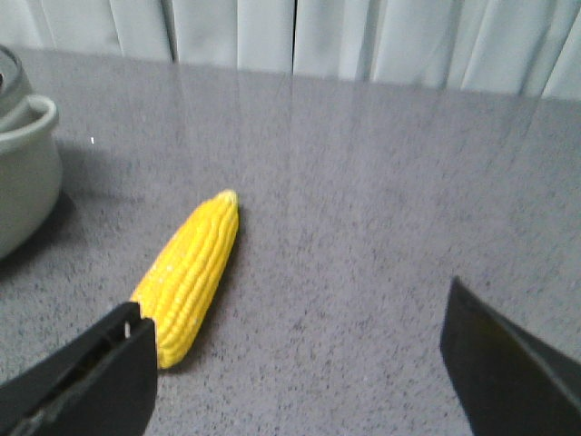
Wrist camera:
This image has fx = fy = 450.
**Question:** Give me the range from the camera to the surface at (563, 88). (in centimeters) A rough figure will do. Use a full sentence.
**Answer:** The camera sees the surface at (563, 88) at a depth of 68 centimeters.

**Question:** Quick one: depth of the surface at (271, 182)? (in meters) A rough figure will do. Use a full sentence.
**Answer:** The surface at (271, 182) is at a depth of 0.49 meters.

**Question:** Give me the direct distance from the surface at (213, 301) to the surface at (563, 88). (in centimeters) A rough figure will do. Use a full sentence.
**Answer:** Going straight from the surface at (213, 301) to the surface at (563, 88) covers 63 centimeters.

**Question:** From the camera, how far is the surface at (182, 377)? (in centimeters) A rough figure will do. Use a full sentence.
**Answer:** The surface at (182, 377) appears at a camera distance of 31 centimeters.

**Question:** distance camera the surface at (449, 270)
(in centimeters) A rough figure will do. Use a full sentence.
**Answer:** Relative to the camera, the surface at (449, 270) sits at a depth of 39 centimeters.

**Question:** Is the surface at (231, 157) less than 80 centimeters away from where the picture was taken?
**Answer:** Yes

